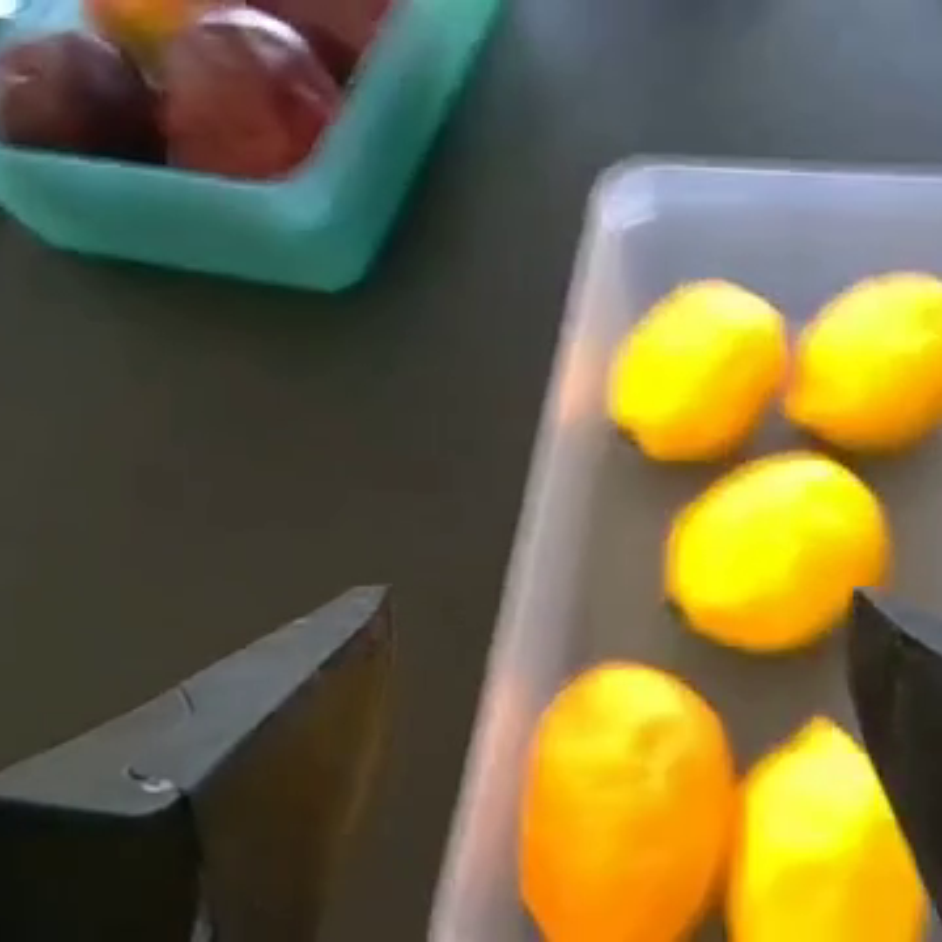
Input: Which item is closer to the fingertips of the robot's gripper, the yellow lemon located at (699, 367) or the dark red apple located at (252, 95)?
Output: the yellow lemon
Input: To move the teal tray located at (291, 231) onto the spot where the yellow lemon located at (699, 367) is, which way and how far in camera left/right, up/down and forward/back? Measure in metres.
Output: right by 0.144 metres; down by 0.059 metres; back by 0.054 metres
